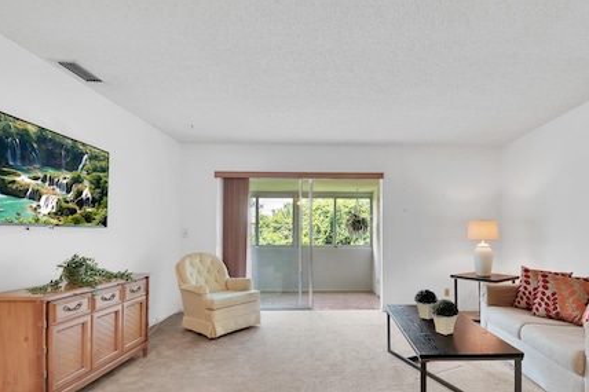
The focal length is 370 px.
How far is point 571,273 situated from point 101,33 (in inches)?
176

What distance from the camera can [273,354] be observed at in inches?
142

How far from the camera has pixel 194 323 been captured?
14.3 ft

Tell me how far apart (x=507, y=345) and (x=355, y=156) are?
12.4ft

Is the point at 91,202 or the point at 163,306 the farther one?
the point at 163,306

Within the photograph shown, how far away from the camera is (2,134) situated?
9.16 feet

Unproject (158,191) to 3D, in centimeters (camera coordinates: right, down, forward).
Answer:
(-168, -3, 511)

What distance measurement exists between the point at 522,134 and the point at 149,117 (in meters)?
4.66

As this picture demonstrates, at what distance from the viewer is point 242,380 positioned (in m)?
2.99

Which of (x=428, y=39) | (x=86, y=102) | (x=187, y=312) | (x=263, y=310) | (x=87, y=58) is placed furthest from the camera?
(x=263, y=310)

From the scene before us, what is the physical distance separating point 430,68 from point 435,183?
284 cm

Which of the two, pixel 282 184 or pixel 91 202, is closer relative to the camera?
pixel 91 202

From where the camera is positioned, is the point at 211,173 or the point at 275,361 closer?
the point at 275,361

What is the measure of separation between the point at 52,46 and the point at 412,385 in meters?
3.59

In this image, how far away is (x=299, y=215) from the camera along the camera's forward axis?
5.76 metres

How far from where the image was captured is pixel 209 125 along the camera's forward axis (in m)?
4.88

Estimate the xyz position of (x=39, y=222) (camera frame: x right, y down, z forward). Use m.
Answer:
(-1.86, 0.21, 3.09)

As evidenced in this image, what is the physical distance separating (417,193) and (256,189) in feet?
7.96

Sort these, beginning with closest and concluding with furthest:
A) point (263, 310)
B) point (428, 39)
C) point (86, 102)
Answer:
point (428, 39), point (86, 102), point (263, 310)

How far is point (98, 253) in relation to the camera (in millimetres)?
3833

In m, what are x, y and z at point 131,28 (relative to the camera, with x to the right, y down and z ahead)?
(-1.01, -1.06, 2.67)

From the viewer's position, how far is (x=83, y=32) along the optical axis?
9.11 feet

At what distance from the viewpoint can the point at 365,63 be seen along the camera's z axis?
293 cm
